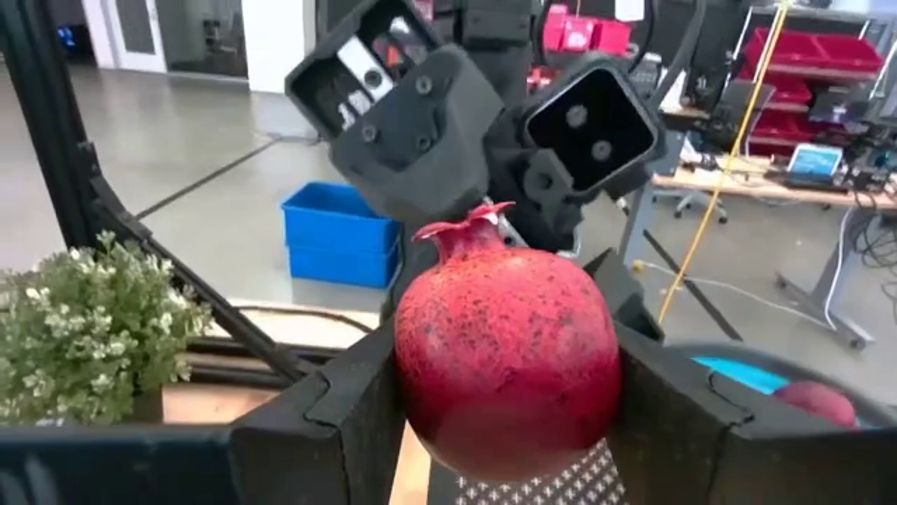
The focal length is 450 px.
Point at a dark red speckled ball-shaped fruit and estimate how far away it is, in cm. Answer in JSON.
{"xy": [509, 351], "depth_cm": 7.4}
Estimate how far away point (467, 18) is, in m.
0.225
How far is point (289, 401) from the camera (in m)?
0.064
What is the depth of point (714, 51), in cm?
433.5
